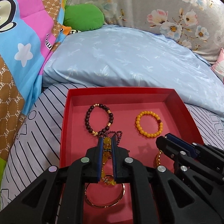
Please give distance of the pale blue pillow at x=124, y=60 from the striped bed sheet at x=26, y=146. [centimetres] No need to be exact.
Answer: ~34 cm.
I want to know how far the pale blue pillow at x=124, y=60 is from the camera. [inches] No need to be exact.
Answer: ~12 in.
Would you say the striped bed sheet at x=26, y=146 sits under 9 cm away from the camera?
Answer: Nope.
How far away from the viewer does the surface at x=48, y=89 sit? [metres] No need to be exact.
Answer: ~0.24 m.
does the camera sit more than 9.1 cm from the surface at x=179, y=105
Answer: Yep.
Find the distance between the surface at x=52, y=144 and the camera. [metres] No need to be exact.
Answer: ~0.16 m.
